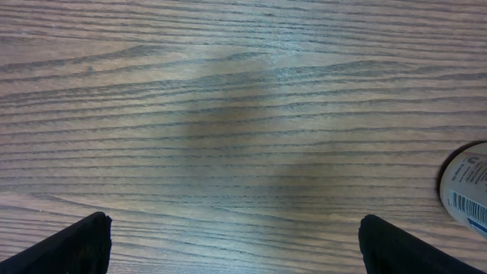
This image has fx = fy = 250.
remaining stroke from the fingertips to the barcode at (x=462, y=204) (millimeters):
59
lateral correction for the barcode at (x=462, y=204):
right
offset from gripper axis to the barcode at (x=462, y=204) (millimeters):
148 right, then 39 down
